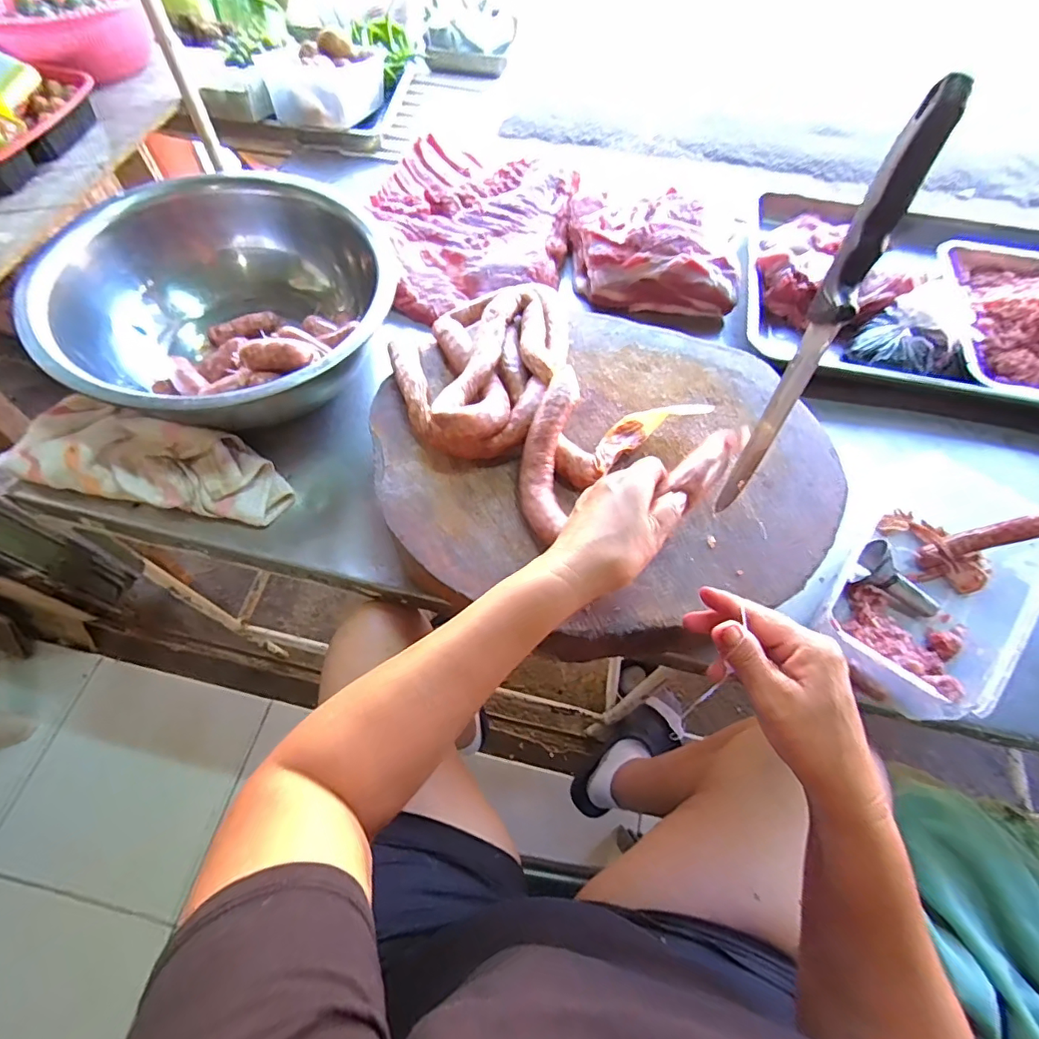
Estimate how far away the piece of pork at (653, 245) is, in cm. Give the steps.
Edge pixels: (571, 259), (736, 259)
Physical span parallel to the image plane: about 24.3 cm
Span in the image = 736 - 571 = 165 px
Focal length: about 520 px
Distance = focal length * physical span / span in the image = 520 * 24.3 / 165 = 76.6 cm
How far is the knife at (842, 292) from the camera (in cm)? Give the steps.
Edge pixels: (957, 72), (718, 512)
Physical span parallel to the image plane: about 37.4 cm
Span in the image = sqrt((957 - 718)^2 + (512 - 72)^2) = 501 px
Distance = focal length * physical span / span in the image = 520 * 37.4 / 501 = 38.8 cm
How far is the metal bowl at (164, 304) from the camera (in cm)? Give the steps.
Edge pixels: (12, 294), (395, 294)
Physical span parallel to the image plane: about 44.3 cm
Span in the image = 395 - 12 = 383 px
Distance = focal length * physical span / span in the image = 520 * 44.3 / 383 = 60.1 cm
